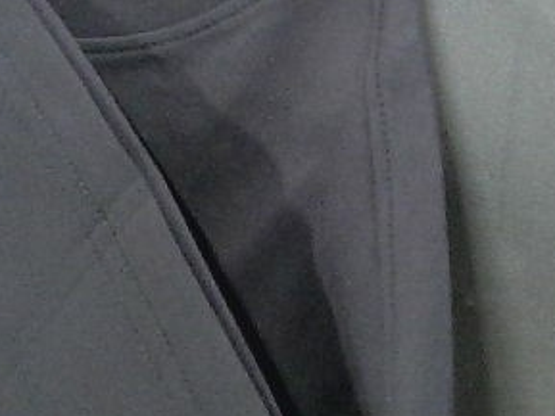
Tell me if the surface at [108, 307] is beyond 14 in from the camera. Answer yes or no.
no
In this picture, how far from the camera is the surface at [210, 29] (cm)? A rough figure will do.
23 cm
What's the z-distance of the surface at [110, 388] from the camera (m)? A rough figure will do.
0.23 m
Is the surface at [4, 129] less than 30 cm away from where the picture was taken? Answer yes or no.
yes
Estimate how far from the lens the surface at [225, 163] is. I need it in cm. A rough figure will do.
23 cm
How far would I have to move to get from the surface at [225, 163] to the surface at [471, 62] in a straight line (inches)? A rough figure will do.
3 in
